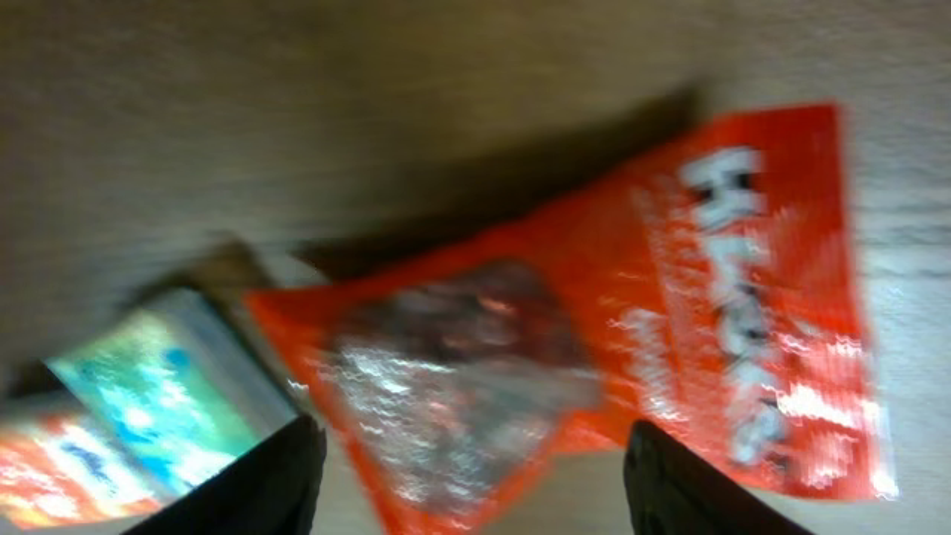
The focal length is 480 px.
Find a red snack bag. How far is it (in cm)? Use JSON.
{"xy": [651, 303], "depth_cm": 11.8}
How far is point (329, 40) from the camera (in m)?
0.127
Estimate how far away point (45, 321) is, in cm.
18.3
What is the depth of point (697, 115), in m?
0.126
